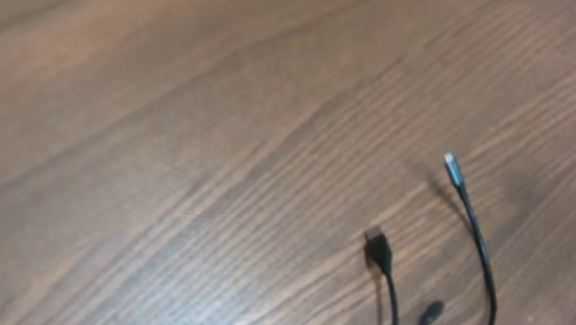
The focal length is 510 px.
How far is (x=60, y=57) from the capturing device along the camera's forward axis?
0.485 meters

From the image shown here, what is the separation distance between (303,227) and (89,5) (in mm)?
325

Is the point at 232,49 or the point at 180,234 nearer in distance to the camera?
the point at 180,234

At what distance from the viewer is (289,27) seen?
568 millimetres

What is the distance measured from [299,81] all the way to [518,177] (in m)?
0.229

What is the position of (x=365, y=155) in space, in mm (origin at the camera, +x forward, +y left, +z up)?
(501, -70, 6)

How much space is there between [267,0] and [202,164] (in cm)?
22.6

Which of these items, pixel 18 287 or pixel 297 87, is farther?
pixel 297 87

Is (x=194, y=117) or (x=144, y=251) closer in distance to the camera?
(x=144, y=251)

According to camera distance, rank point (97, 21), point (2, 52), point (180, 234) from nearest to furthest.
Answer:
point (180, 234), point (2, 52), point (97, 21)

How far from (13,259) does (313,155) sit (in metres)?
0.277

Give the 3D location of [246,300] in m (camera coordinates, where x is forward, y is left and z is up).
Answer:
(0.404, 0.033, -0.110)

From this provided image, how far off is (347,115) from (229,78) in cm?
12.3

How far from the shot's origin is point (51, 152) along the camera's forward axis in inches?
16.97

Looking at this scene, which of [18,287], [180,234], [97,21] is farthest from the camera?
[97,21]

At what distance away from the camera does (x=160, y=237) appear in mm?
414

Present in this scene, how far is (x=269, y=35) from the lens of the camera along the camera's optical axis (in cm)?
55.6

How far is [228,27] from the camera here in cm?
55.0

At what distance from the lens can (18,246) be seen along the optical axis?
38.2 cm

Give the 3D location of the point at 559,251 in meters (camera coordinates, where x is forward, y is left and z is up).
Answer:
(0.494, -0.240, -0.081)

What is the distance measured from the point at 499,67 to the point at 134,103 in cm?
39.4

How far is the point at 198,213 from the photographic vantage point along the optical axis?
43.3cm

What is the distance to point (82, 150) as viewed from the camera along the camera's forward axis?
1.440ft
